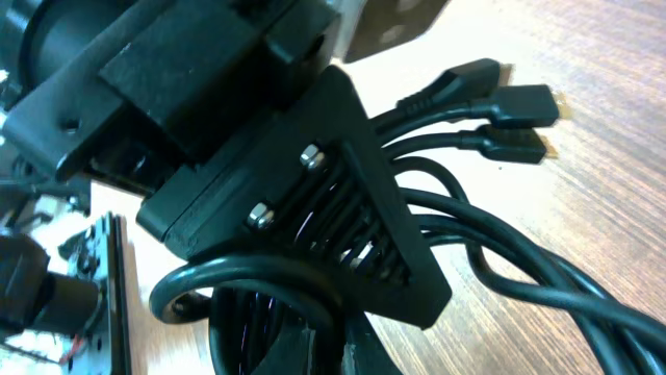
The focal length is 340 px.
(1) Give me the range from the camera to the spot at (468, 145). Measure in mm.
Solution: ~121 mm
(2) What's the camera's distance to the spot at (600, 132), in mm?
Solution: ~289 mm
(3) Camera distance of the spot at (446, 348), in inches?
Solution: ~10.0 in
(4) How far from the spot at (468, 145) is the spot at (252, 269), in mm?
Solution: ~86 mm
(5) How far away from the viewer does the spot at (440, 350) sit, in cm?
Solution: ~25.5 cm
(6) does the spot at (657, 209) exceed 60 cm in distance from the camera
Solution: no
